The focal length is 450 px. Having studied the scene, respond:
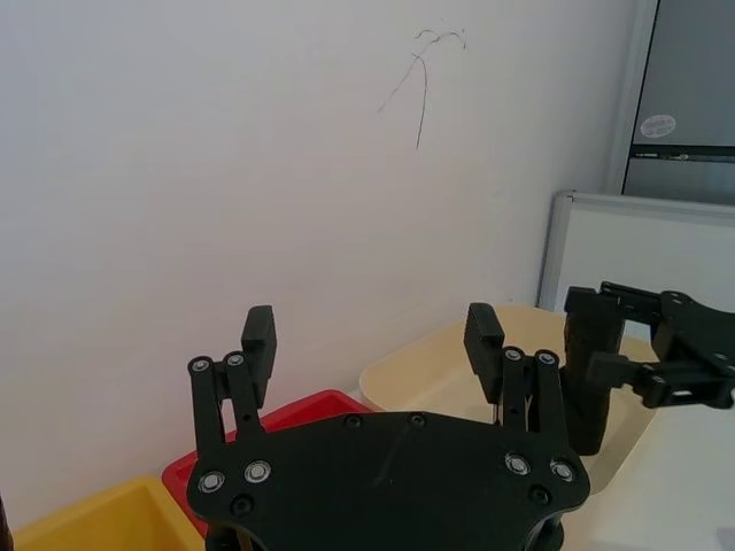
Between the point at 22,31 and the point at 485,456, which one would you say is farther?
the point at 22,31

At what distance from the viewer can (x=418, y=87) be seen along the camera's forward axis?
0.548 m

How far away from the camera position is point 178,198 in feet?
1.172

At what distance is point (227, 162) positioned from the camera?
1.261ft

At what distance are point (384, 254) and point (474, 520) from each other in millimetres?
488

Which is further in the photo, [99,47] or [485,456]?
[99,47]

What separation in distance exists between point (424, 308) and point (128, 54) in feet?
1.597

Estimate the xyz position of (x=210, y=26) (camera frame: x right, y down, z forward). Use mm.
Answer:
(-121, -195, 348)

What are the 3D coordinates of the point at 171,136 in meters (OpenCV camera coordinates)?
(-0.149, -0.109, 0.345)

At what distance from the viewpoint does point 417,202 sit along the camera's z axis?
608 millimetres

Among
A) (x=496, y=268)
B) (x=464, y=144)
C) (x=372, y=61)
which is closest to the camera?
(x=372, y=61)

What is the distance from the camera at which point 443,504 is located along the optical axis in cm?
10.1

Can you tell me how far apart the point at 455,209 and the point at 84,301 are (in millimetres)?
501

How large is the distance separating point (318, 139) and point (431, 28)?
22.1 centimetres

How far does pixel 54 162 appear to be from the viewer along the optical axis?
292mm

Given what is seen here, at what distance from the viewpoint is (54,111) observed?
287 mm

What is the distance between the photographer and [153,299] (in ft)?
1.166

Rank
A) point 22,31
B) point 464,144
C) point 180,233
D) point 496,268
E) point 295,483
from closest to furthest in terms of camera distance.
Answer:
point 295,483, point 22,31, point 180,233, point 464,144, point 496,268

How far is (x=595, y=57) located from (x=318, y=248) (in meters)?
0.769

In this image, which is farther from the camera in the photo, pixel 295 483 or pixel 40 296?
pixel 40 296

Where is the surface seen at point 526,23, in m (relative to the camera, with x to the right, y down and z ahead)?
(0.245, -0.390, 0.687)

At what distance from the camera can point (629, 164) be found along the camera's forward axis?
1029mm

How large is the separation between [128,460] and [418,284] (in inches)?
16.49
